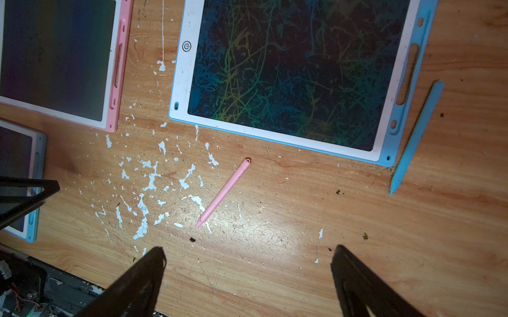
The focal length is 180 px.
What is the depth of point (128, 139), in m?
0.271
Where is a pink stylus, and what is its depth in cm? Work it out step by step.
Position in the image: (246, 163)
Opposite edges: (195, 228), (250, 158)
Size in the image = √((250 − 195)² + (228 − 158)²) = 89 px
Real size ≈ 12.1 cm
Depth = focal length × real size / size in the image = 180 × 12.1 / 89 = 24.5 cm
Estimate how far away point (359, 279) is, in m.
0.073
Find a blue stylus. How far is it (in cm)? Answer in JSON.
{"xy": [438, 86], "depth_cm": 18.4}
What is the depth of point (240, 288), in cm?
24.2
